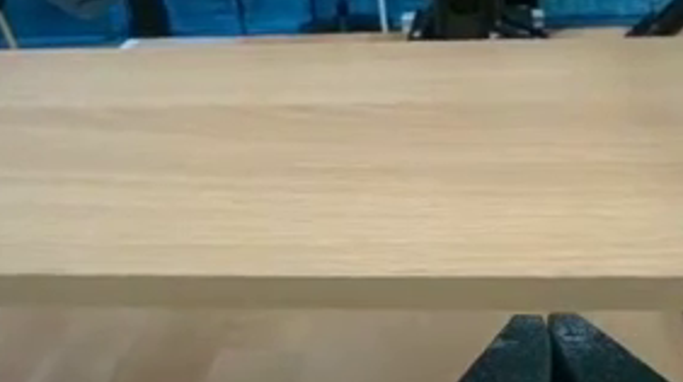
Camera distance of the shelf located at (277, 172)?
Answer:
about 0.275 m
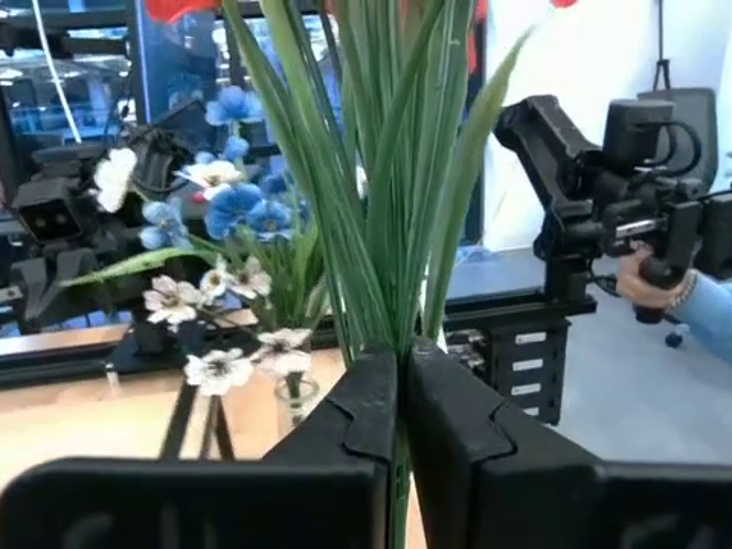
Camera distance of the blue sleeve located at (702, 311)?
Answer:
about 0.617 m
